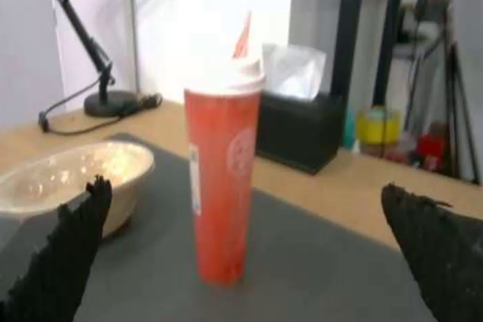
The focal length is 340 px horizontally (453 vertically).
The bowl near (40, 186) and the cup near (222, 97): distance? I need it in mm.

approximately 294 mm

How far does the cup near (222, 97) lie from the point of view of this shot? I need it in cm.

approximately 29.9 cm

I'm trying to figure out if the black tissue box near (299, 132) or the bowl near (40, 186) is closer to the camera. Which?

the bowl

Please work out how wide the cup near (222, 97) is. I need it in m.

approximately 0.064 m

